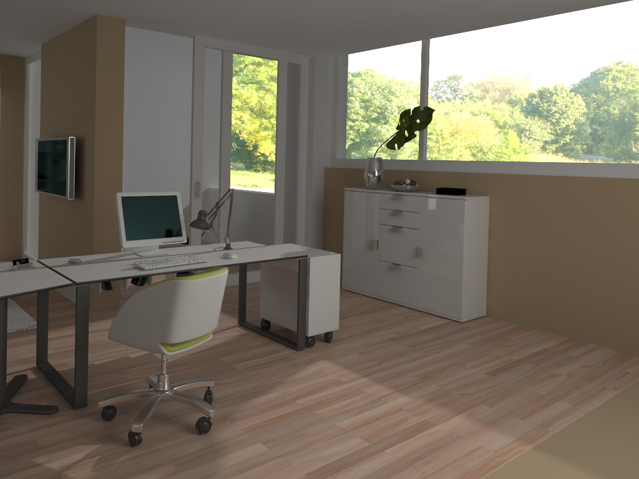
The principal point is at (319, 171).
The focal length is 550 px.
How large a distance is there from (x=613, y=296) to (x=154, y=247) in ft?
11.3

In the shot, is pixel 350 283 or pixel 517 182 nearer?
pixel 517 182

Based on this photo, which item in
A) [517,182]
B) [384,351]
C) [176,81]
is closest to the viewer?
[384,351]

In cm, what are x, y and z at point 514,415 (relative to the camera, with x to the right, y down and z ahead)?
(107, 134, 302)

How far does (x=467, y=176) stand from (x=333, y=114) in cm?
211

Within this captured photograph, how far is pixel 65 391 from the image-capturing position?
3.13m

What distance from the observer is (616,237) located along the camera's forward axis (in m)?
4.16

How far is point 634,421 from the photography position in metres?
3.00

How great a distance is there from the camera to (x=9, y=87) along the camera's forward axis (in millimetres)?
6984

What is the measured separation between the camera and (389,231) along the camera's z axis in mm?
5390

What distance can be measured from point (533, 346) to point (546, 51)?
2435 mm

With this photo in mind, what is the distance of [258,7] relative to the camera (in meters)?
4.51

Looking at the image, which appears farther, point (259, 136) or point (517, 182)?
point (259, 136)

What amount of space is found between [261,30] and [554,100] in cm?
275

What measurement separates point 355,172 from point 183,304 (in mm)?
3874

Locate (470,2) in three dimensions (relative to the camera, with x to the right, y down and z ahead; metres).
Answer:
(1.17, -1.30, 4.24)

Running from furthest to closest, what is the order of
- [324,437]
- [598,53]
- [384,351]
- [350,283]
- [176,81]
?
[176,81] > [350,283] > [598,53] > [384,351] > [324,437]

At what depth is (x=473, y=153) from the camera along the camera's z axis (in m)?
5.23

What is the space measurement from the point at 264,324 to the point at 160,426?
163 centimetres

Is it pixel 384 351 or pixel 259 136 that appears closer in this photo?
pixel 384 351

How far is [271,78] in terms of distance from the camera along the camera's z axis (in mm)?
6262

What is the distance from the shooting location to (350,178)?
6.35 m

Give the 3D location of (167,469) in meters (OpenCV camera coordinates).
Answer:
(-0.67, 1.31, 2.42)
